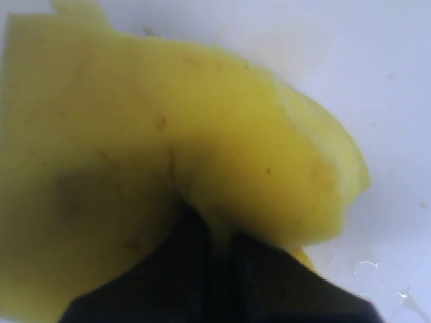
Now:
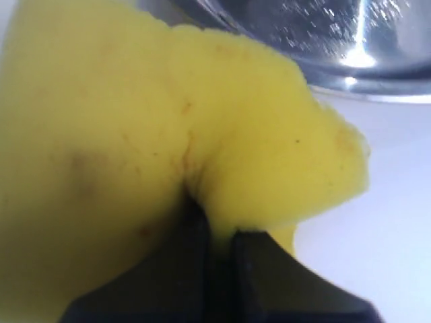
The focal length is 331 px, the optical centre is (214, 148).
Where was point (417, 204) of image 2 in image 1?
out of view
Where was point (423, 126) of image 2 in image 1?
out of view
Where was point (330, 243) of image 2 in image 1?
out of view
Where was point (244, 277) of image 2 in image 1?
on the gripper
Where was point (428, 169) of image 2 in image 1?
out of view
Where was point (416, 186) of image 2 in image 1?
out of view
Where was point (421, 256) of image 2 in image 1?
out of view
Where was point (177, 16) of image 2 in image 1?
out of view
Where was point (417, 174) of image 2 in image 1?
out of view
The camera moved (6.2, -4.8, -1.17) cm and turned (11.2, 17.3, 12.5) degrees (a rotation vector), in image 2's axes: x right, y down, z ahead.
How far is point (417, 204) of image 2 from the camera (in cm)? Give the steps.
In image 1: out of view, so can't triangulate
Depth ≈ 14.9 cm
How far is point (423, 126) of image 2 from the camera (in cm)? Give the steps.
In image 1: out of view, so can't triangulate
Depth ≈ 15.3 cm
